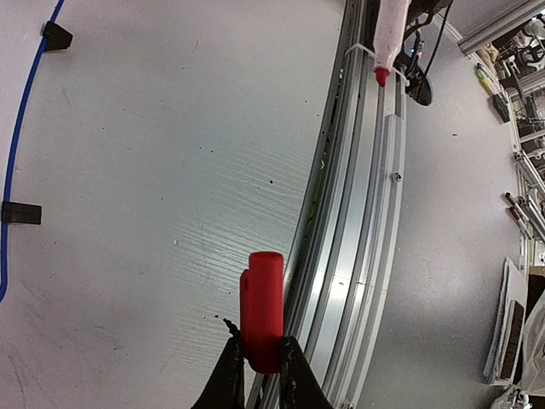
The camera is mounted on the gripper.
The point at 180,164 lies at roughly 8.8 in from the camera.
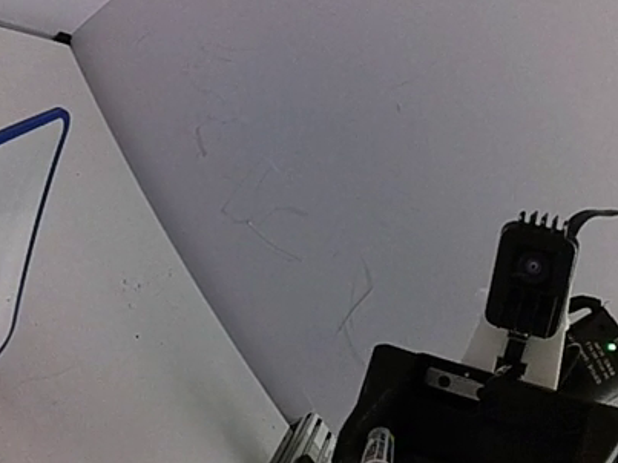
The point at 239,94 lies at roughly 30.7 in from the camera.
